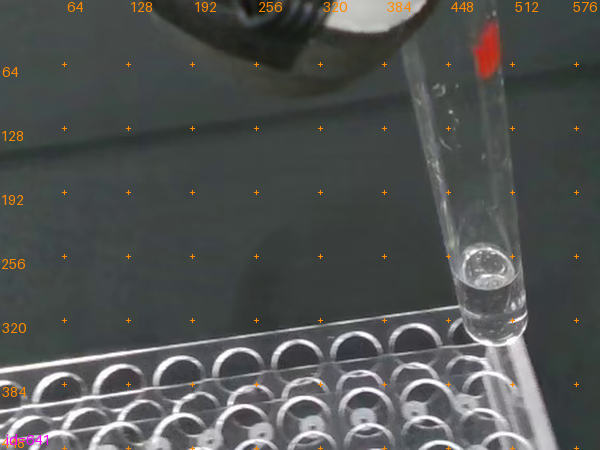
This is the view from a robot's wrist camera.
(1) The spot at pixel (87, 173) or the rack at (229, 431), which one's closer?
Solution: rack at (229, 431)
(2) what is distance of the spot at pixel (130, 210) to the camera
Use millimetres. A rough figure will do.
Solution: 477
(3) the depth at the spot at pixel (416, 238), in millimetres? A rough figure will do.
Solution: 446
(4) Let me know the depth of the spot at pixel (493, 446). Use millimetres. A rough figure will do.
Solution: 373
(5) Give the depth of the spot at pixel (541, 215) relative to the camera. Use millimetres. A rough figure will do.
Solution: 448
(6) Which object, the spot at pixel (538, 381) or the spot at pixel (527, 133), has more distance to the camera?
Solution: spot at pixel (527, 133)
